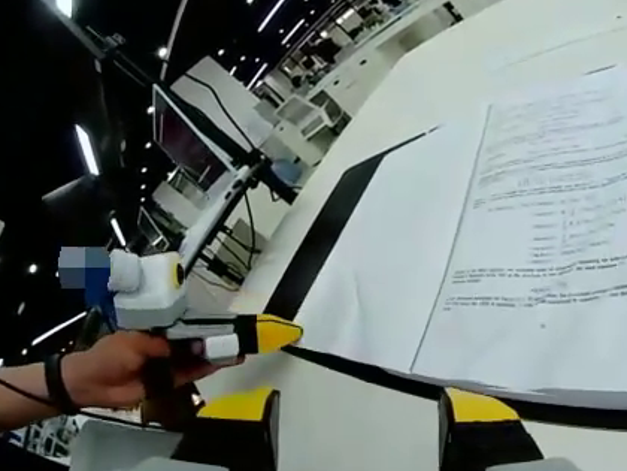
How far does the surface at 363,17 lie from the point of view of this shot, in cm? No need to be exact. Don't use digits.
Four hundred sixty-three centimetres.
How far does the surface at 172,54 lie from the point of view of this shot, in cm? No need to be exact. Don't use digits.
Three hundred sixty-nine centimetres.
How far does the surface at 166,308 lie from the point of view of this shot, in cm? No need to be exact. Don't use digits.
Twenty-five centimetres.
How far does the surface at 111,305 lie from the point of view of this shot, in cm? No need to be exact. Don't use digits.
Twenty-four centimetres.
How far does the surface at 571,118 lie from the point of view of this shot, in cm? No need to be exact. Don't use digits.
Eighteen centimetres.
